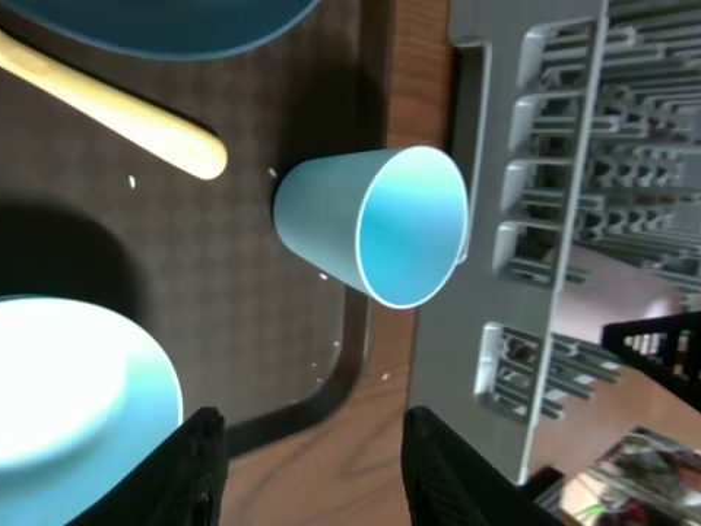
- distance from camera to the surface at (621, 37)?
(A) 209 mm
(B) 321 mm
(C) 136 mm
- (B) 321 mm
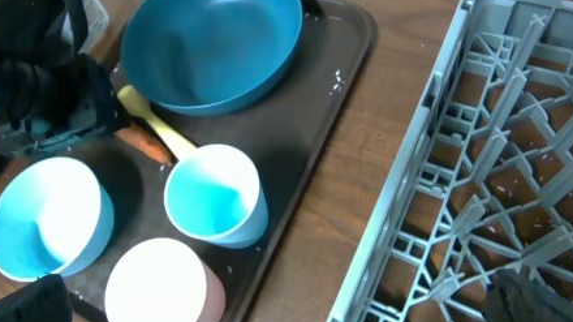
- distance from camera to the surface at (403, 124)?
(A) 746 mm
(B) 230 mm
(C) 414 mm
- (C) 414 mm
